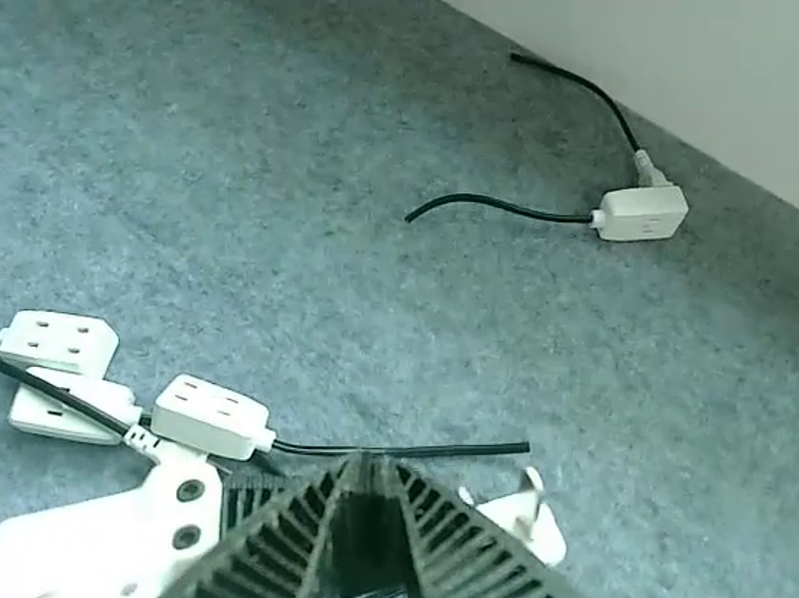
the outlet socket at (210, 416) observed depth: 29 cm
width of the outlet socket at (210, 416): 3 cm
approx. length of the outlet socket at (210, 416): 6 cm
